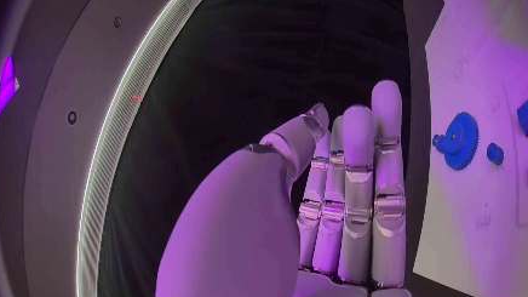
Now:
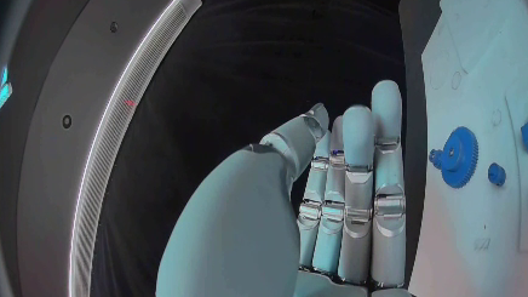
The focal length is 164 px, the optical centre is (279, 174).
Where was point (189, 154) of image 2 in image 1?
[195, 145]
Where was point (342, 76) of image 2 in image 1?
[346, 67]
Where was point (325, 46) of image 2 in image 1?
[329, 37]
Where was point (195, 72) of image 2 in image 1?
[200, 64]
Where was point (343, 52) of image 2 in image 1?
[347, 43]
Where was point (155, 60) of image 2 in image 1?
[159, 54]
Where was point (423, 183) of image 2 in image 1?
[426, 168]
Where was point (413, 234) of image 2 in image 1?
[418, 218]
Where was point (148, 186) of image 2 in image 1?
[154, 178]
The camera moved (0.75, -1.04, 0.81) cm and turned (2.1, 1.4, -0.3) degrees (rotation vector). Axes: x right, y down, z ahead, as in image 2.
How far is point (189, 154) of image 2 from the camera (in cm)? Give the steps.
Match in image 1: (195, 145)
Lens distortion: too large to triangulate
Depth ≈ 71.1 cm
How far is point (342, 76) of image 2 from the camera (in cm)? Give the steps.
Match in image 1: (346, 67)
Lens distortion: too large to triangulate
Depth ≈ 64.7 cm
